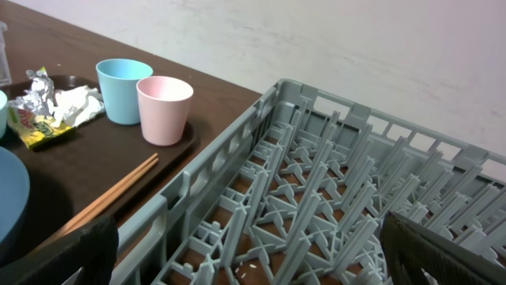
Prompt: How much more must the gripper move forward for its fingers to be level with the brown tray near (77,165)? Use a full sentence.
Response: Only counting the approach direction, the brown tray is forward of the fingertip plane by 20.1cm.

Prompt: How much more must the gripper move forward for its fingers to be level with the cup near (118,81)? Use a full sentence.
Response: Only counting the approach direction, the cup near (118,81) is forward of the fingertip plane by 27.0cm.

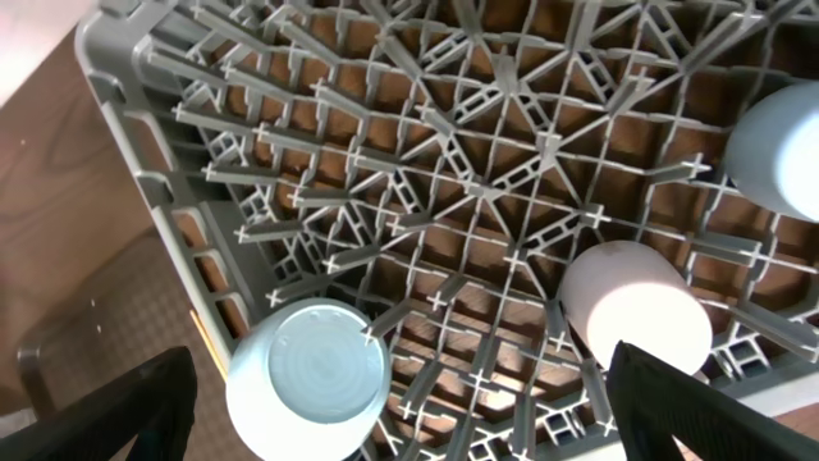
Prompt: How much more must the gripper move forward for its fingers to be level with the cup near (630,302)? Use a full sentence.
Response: Only counting the approach direction, the cup near (630,302) is forward of the fingertip plane by 10.4cm.

